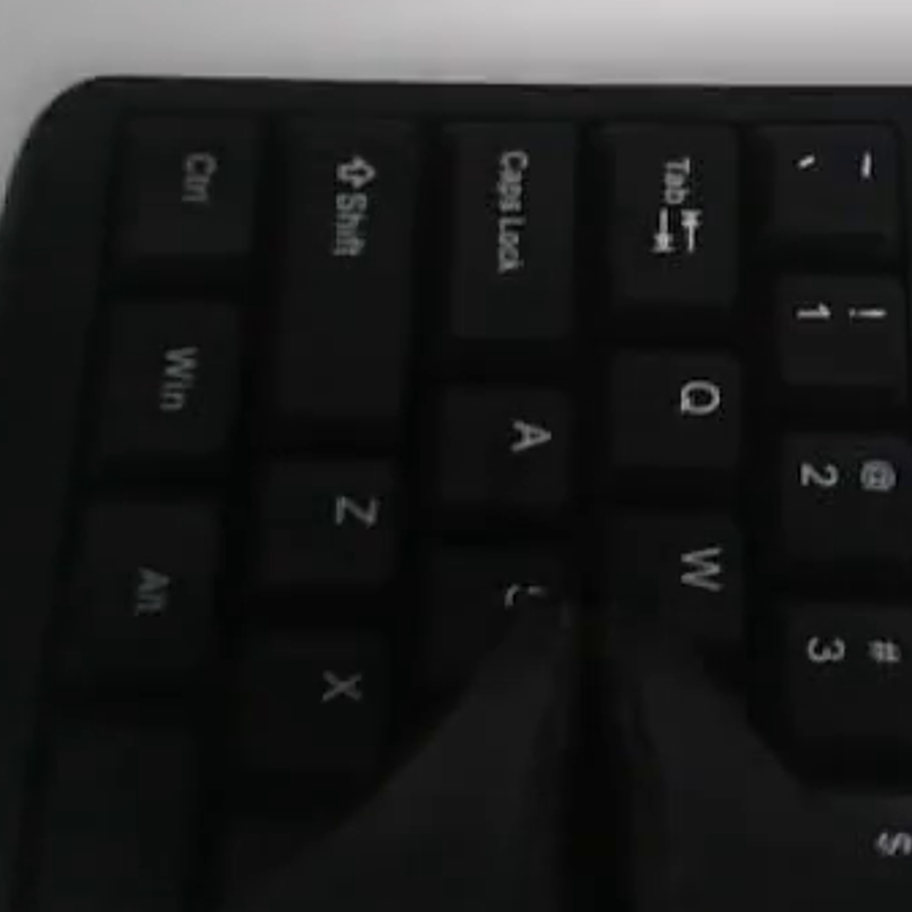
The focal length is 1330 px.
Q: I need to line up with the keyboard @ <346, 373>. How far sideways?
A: left: 2.6 centimeters
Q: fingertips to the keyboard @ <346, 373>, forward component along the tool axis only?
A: 4.1 centimeters
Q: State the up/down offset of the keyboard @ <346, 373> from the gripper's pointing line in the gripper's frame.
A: up: 2.3 centimeters
